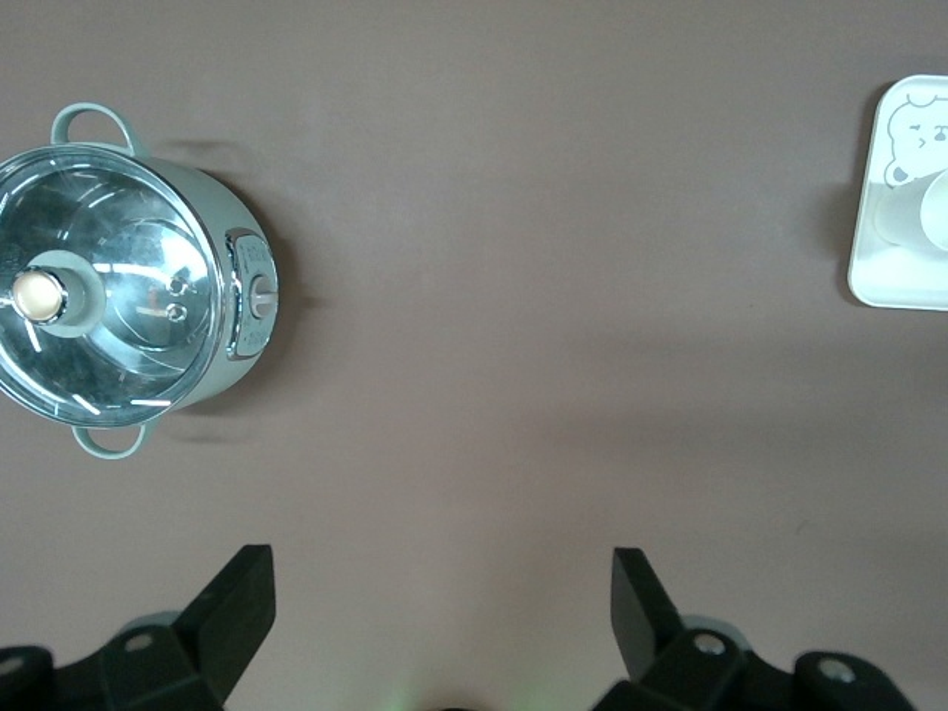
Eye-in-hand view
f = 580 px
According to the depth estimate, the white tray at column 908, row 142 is 56.0 cm from the camera.
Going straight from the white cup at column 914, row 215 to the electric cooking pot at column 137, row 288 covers 71.6 cm.
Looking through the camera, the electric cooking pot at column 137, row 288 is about 54.5 cm away.
